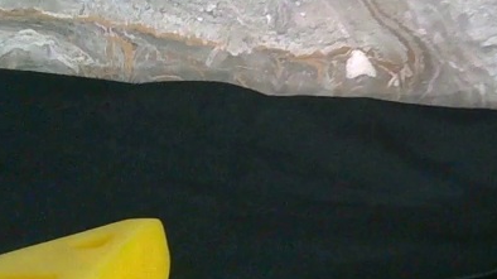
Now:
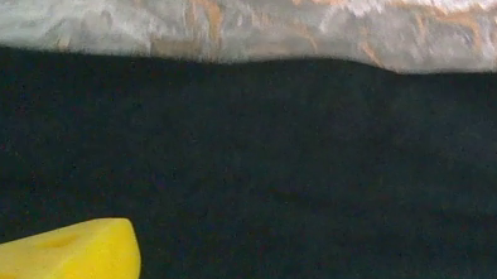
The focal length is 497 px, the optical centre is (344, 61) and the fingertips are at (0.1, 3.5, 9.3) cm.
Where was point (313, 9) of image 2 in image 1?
[201, 49]
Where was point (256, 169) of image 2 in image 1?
[161, 161]
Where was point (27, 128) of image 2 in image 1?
out of view
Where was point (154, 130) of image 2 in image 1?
[83, 129]
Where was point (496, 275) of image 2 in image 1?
[341, 246]
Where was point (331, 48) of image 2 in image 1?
[214, 77]
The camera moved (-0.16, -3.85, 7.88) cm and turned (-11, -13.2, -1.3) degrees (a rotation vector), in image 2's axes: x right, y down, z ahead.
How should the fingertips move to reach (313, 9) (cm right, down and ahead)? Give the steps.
In image 1: (201, 49)
Lens distortion: small
With the camera's turn undone = (201, 49) rotated by (11, 13.2, 1.3) degrees = (319, -48)
Shift in y = -48 − 9 = -57 px
Pixels from centre = -48 − 61 = -109 px
Depth = (focal length × move down − pixels from centre × move ahead) / shift = (497 × (-3.85) − (-109) × 7.88) / (-57) = (-1913.45 − (-858.92)) / (-57) = -1054.53 / (-57) = 18.5 cm
Right of the camera = (x − centre x) × depth / focal length = (313 − 344) × 18.5 / 497 = -1.2 cm
Down from the camera = (y − centre y) × depth / focal length = (9 − 61) × 18.5 / 497 = -1.9 cm
From the fingertips = (right, down, depth) − fingertips = (-1.2, -1.9, 18.5) − (0.1, 3.5, 9.3) = (-1.3, -5.4, 9.2) cm
Would closing now pinch that exact spot? no
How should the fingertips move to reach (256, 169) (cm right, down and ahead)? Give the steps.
In image 1: (161, 161)
Lens distortion: small
With the camera's turn undone = (161, 161) rotated by (11, 13.2, 1.3) degrees = (284, 59)
Shift in y = 59 − 169 = -110 px
Pixels from centre = 59 − 61 = -2 px
Depth = (focal length × move down − pixels from centre × move ahead) / shift = (497 × (-3.85) − (-2) × 7.88) / (-110) = (-1913.45 − (-15.76)) / (-110) = -1897.69 / (-110) = 17.3 cm
Right of the camera = (x − centre x) × depth / focal length = (256 − 344) × 17.3 / 497 = -3.1 cm
Down from the camera = (y − centre y) × depth / focal length = (169 − 61) × 17.3 / 497 = 3.8 cm
From the fingertips = (right, down, depth) − fingertips = (-3.1, 3.8, 17.3) − (0.1, 3.5, 9.3) = (-3.2, 0.3, 8.0) cm
Would closing now pinch that exact spot? no
